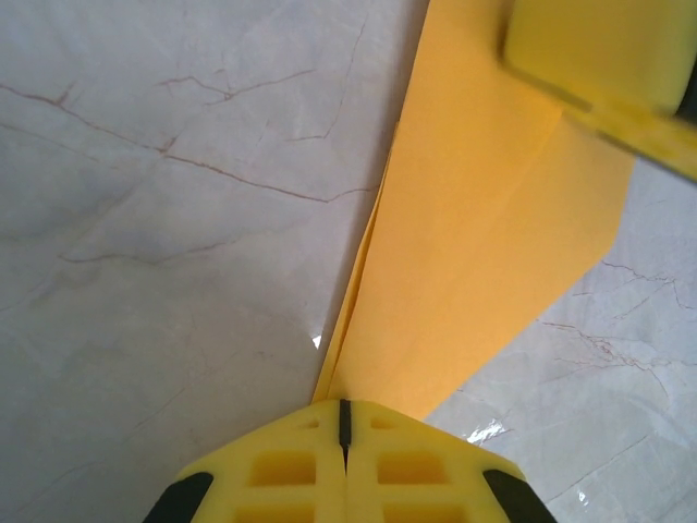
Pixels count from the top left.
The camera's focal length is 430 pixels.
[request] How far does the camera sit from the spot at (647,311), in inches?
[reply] About 6.4 inches
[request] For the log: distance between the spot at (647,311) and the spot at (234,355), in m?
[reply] About 0.162 metres
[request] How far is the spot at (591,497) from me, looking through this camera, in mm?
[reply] About 168 millimetres
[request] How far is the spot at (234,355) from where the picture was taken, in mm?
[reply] About 79 millimetres
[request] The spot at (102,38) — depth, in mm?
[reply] About 60 millimetres
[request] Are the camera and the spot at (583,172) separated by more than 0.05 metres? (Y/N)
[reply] Y
